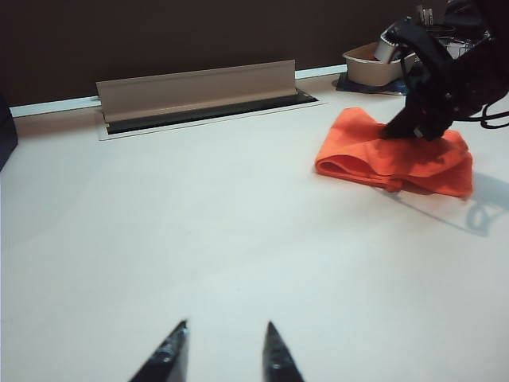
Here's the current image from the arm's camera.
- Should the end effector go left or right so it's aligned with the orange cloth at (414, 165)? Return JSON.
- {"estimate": "right"}
